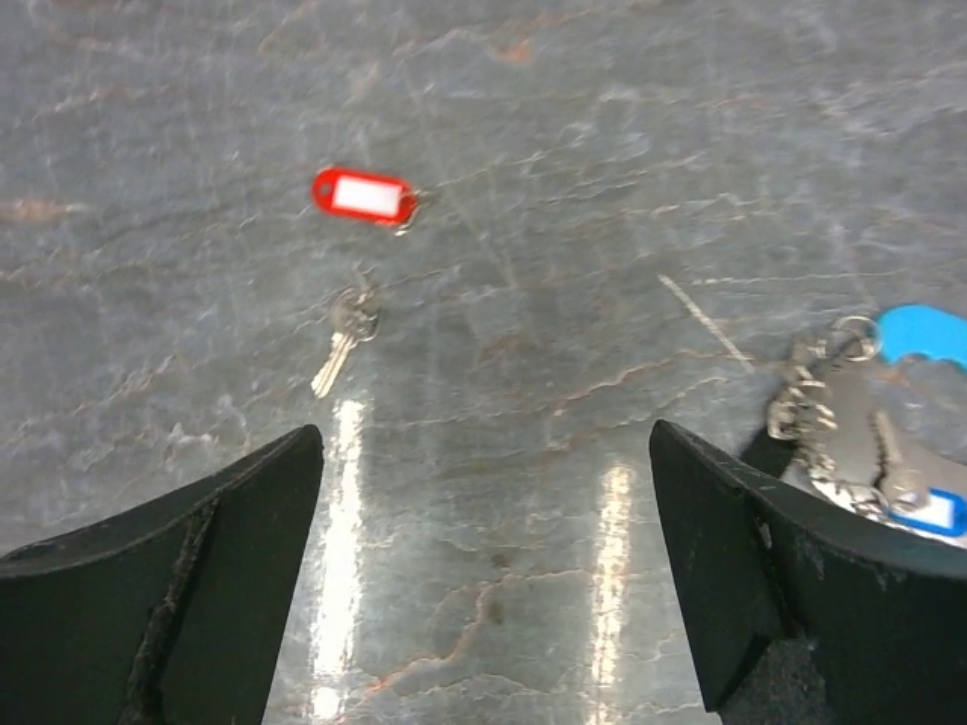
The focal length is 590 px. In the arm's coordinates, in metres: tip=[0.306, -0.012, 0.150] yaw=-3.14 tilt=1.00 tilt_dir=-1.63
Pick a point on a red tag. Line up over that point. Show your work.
Red tag: at (343, 192)
Where the gripper would land: (461, 436)
Offset right in the picture ≈ -0.057 m
Offset up in the picture ≈ 0.116 m
Picture right, in the arm's axes = (cos(yaw), sin(yaw)) = (cos(-3.14), sin(-3.14)) = (-1.000, -0.002)
Picture up, in the arm's axes = (-sin(yaw), cos(yaw)) = (0.002, -1.000)
Move = offset right × picture right + offset up × picture up = -0.057 × (-1.000, -0.002) + 0.116 × (0.002, -1.000) = (0.057, -0.116) m
Target = tip + move = (0.306, -0.012) + (0.057, -0.116) = (0.363, -0.128) m
Distance to move = √(0.057² + (-0.116)²) = 0.129 m
Lined up already (within 0.02 m)? 0.129 ≥ 0.02, so no
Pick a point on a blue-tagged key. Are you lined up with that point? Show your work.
Blue-tagged key: at (925, 331)
Where the gripper would land: (461, 436)
Offset right in the picture ≈ 0.243 m
Offset up in the picture ≈ 0.054 m
Picture right, in the arm's axes = (cos(yaw), sin(yaw)) = (cos(-3.14), sin(-3.14)) = (-1.000, -0.002)
Picture up, in the arm's axes = (-sin(yaw), cos(yaw)) = (0.002, -1.000)
Move = offset right × picture right + offset up × picture up = 0.243 × (-1.000, -0.002) + 0.054 × (0.002, -1.000) = (-0.243, -0.054) m
Target = tip + move = (0.306, -0.012) + (-0.243, -0.054) = (0.063, -0.066) m
Distance to move = √((-0.243)² + (-0.054)²) = 0.249 m
Lined up (within 0.02 m)? 0.249 ≥ 0.02, so no
